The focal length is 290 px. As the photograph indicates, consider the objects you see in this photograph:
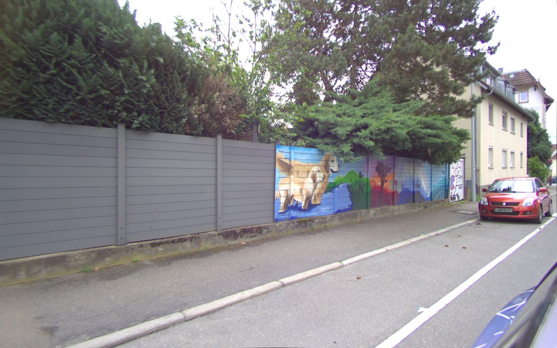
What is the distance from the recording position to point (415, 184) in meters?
11.9

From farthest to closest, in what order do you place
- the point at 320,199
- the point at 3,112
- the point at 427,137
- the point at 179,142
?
1. the point at 427,137
2. the point at 320,199
3. the point at 179,142
4. the point at 3,112

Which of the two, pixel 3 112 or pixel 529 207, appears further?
pixel 529 207

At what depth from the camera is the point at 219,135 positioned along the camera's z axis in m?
5.78

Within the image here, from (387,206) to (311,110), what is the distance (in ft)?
15.3

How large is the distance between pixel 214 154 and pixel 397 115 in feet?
17.6

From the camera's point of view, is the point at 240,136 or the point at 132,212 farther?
the point at 240,136

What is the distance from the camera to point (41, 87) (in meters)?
3.86

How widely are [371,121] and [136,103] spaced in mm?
6058

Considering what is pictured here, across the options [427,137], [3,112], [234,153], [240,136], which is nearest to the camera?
[3,112]

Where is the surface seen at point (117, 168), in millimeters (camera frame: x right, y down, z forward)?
(-2509, -36, 4608)

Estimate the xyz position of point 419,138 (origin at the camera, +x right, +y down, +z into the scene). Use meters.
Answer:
(4.48, -0.95, 8.94)

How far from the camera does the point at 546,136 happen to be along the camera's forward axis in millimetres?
35536

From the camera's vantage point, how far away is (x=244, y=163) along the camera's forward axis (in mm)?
6264

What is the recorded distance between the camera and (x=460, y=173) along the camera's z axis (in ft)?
51.4

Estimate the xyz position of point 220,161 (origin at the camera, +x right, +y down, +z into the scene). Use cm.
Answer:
(-110, -17, 581)

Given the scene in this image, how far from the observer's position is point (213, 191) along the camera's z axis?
574 cm

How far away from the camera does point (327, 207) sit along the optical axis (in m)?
8.14

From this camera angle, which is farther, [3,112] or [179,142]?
[179,142]

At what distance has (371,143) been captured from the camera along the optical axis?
7536 millimetres

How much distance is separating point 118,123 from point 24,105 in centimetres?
114

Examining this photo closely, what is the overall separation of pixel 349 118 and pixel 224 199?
4343 millimetres

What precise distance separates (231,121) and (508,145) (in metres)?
25.5
